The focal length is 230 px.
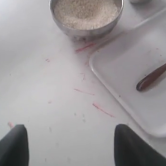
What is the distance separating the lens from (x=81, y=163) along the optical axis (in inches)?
14.60

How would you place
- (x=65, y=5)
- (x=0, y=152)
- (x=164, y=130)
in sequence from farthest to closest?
(x=65, y=5)
(x=164, y=130)
(x=0, y=152)

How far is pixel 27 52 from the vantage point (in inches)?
19.01

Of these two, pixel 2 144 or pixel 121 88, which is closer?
pixel 2 144

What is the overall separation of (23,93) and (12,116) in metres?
0.048

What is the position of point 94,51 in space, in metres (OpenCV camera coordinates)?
(0.024, -0.065, 0.480)

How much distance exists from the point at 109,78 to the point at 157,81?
0.290 feet

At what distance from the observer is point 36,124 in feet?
1.331

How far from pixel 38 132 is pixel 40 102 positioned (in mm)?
58

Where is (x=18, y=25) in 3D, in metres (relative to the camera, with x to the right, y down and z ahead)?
(-0.146, -0.130, 0.522)

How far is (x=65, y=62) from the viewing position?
0.469m

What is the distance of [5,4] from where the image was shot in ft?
1.829

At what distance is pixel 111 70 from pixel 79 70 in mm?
61

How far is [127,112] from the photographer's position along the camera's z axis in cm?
41.3

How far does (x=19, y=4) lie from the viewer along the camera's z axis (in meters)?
0.556

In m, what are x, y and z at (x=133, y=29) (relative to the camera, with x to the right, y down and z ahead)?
(0.106, -0.114, 0.504)

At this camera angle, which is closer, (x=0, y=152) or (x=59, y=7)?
(x=0, y=152)

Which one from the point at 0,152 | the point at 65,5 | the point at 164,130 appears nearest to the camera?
the point at 0,152

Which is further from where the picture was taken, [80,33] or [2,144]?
[80,33]

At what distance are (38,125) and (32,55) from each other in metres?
0.154

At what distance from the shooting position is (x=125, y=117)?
0.408 m

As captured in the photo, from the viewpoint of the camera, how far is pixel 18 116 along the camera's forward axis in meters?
0.414

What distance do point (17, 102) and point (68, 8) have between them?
0.708ft
